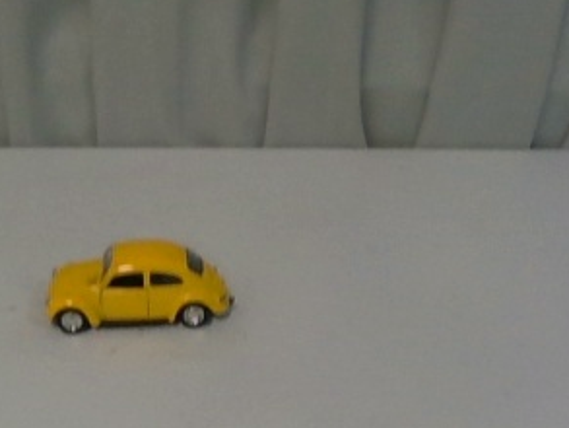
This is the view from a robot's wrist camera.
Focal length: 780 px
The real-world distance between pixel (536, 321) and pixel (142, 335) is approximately 9.8 inches.
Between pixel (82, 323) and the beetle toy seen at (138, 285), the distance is 1.6 inches.
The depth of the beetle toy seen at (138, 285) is 17.8 inches.
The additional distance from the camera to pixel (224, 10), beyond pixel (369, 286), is 4.0 inches.
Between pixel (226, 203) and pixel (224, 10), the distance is 6.0 inches.
